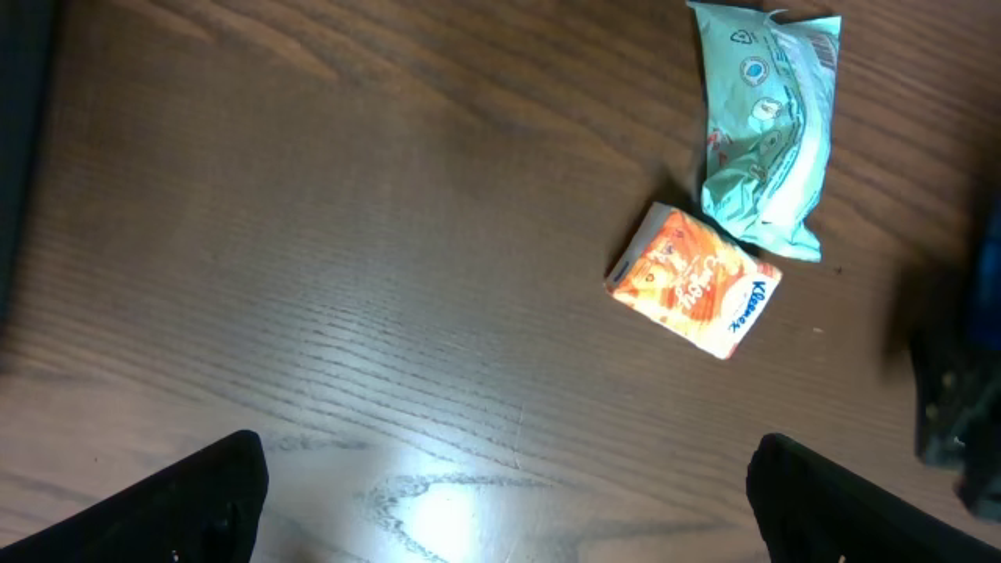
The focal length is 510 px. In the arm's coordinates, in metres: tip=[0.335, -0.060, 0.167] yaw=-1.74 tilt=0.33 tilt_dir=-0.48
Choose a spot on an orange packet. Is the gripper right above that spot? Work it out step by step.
Orange packet: pixel (685, 279)
Where the gripper would land: (467, 299)
Offset right in the picture ≈ 0.105 m
Offset up in the picture ≈ 0.016 m
Picture right, in the arm's axes = (cos(yaw), sin(yaw)) = (cos(-1.74), sin(-1.74)) = (-0.168, -0.986)
Picture up, in the arm's axes = (-sin(yaw), cos(yaw)) = (0.986, -0.168)
Move = offset right · picture right + offset up · picture up = 0.105 · (-0.168, -0.986) + 0.016 · (0.986, -0.168) = (-0.002, -0.106) m
New position = tip + move = (0.335, -0.060) + (-0.002, -0.106) = (0.333, -0.166) m
Length of the move = √((-0.002)² + (-0.106)²) = 0.106 m
Lined up (within 0.02 m)? 0.106 ≥ 0.02, so no
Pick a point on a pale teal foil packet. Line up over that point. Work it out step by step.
Pale teal foil packet: pixel (770, 60)
Where the gripper would land: (467, 299)
Offset right in the picture ≈ 0.134 m
Offset up in the picture ≈ 0.117 m
Picture right, in the arm's axes = (cos(yaw), sin(yaw)) = (cos(-1.74), sin(-1.74)) = (-0.168, -0.986)
Picture up, in the arm's axes = (-sin(yaw), cos(yaw)) = (0.986, -0.168)
Move = offset right · picture right + offset up · picture up = 0.134 · (-0.168, -0.986) + 0.117 · (0.986, -0.168) = (0.093, -0.152) m
New position = tip + move = (0.335, -0.060) + (0.093, -0.152) = (0.428, -0.212) m
Length of the move = √(0.093² + (-0.152)²) = 0.178 m
Lined up to begin with (within 0.02 m)? 0.178 ≥ 0.02, so no
